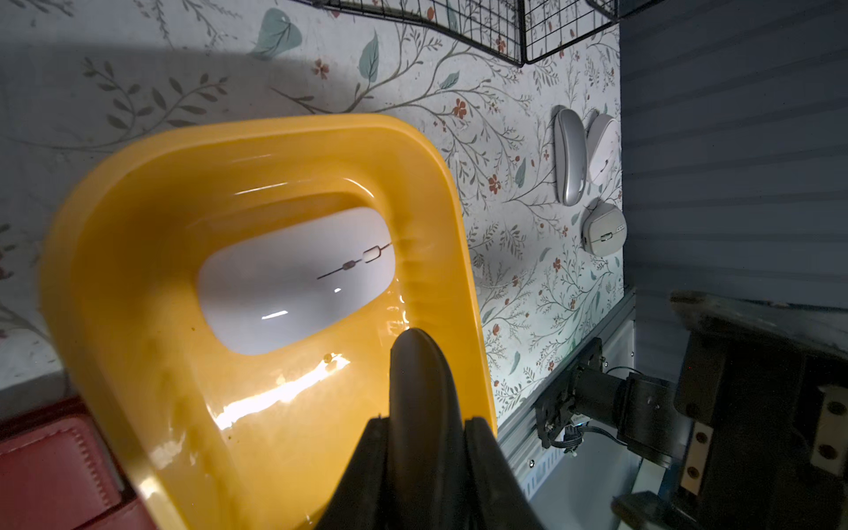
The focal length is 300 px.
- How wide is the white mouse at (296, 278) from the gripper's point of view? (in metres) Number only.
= 0.056
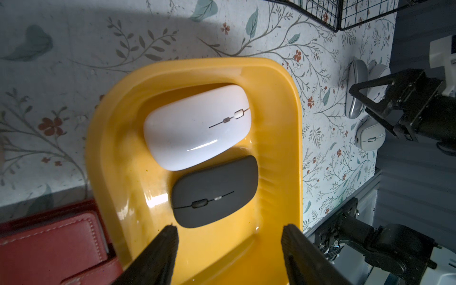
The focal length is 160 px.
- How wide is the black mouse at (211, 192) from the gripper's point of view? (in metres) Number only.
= 0.055
